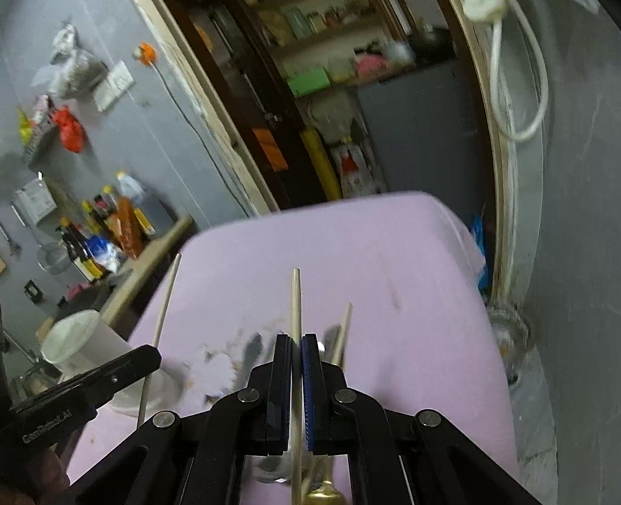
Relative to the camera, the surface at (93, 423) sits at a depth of 24cm.
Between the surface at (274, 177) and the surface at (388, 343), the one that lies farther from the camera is the surface at (274, 177).
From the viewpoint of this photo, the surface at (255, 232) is 47cm away.
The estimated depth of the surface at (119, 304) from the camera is 51cm.
